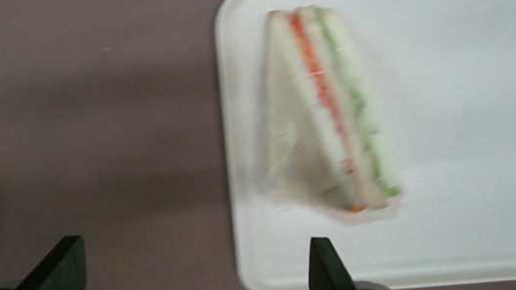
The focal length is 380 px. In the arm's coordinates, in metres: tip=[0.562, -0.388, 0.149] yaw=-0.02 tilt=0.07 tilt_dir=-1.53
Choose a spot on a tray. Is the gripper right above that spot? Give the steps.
Tray: pixel (448, 35)
Spot straight below the gripper: (211, 140)
Gap right in the picture ≈ 0.181 m
Gap up in the picture ≈ 0.083 m
Picture right, in the arm's axes = (cos(yaw), sin(yaw)) = (cos(-0.02), sin(-0.02)) = (1.000, -0.020)
Picture up, in the arm's axes = (-sin(yaw), cos(yaw)) = (0.020, 1.000)
Move = gap right * picture right + gap up * picture up = 0.181 * (1.000, -0.020) + 0.083 * (0.020, 1.000) = (0.183, 0.079) m
Goal = tip + move = (0.562, -0.388) + (0.183, 0.079) = (0.745, -0.309) m
Distance to move = sqrt(0.183^2 + 0.079^2) = 0.199 m
Lined up (within 0.02 m)? 0.199 >= 0.02, so no
